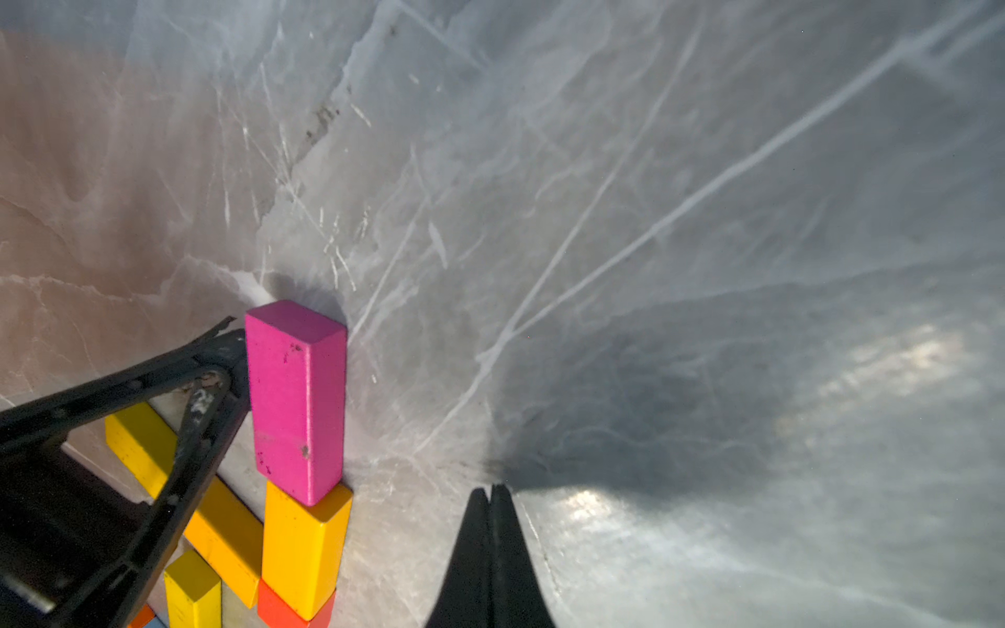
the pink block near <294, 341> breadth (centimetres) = 3.1
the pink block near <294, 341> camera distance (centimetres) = 10.3
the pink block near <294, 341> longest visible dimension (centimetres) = 6.5
